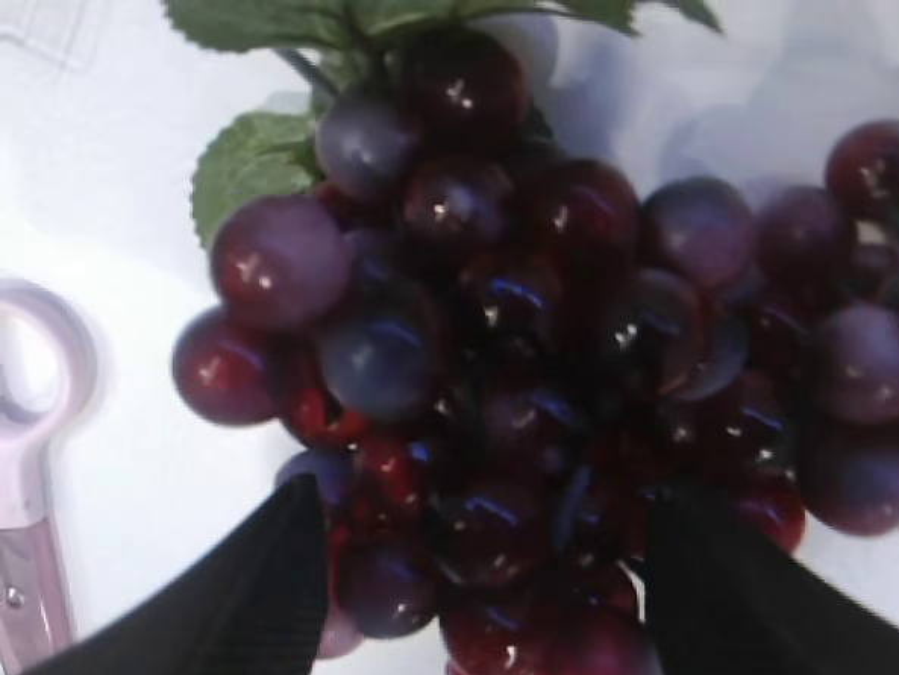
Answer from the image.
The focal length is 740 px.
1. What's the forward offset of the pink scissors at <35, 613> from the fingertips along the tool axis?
0.037 m
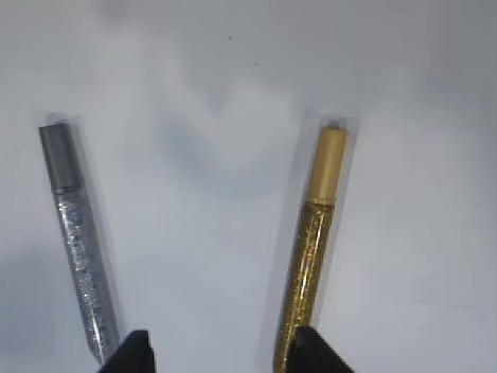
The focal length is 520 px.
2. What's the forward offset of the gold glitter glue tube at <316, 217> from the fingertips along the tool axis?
0.109 m
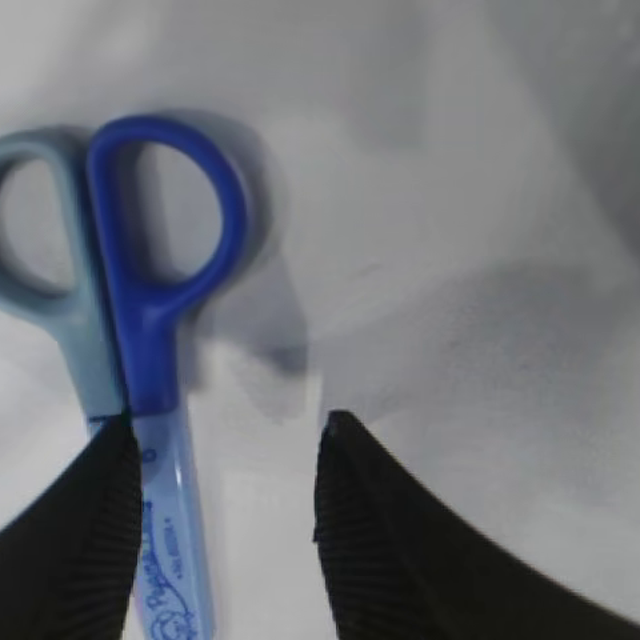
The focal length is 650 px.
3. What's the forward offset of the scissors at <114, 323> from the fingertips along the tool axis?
0.008 m
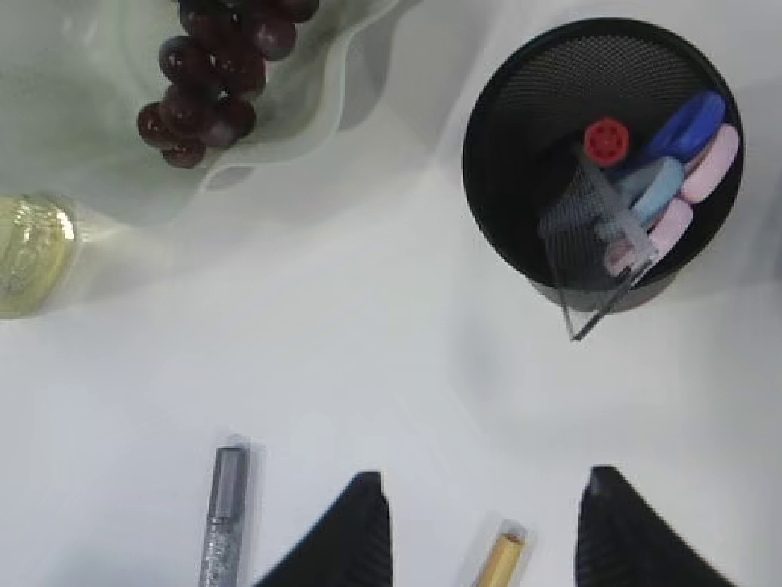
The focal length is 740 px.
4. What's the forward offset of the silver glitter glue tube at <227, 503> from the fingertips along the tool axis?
0.174 m
